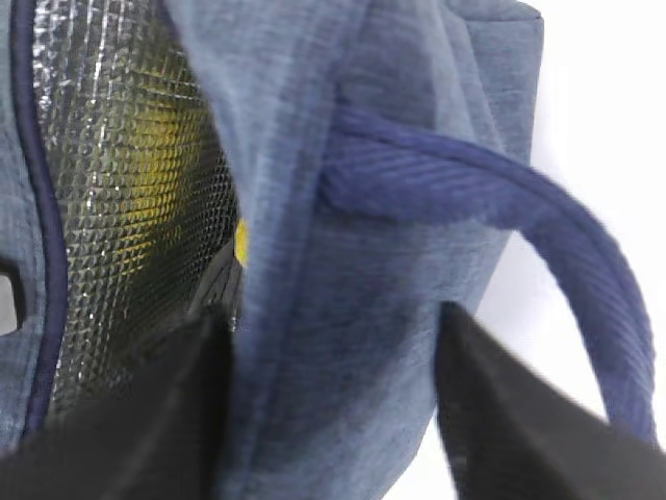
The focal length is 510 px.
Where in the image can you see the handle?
[501, 198]

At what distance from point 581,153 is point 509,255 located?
54mm

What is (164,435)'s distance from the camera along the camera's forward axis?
8.5 cm

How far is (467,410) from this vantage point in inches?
4.25

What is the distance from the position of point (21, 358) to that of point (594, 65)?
271 mm

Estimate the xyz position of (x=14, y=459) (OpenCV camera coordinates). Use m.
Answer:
(-0.041, 0.029, 0.065)

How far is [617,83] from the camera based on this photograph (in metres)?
0.21

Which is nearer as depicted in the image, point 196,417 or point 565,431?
point 565,431

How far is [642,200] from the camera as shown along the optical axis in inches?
8.21

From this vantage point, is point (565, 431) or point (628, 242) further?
point (628, 242)

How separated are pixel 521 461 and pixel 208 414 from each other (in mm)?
57

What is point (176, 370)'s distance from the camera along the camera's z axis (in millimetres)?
91

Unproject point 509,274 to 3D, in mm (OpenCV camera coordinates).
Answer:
(82, 20, 241)

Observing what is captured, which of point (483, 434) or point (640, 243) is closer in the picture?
point (483, 434)

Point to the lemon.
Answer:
[241, 242]

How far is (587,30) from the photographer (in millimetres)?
216

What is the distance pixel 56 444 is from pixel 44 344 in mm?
176

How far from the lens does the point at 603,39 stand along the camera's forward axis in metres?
0.21

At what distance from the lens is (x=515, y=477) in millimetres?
84
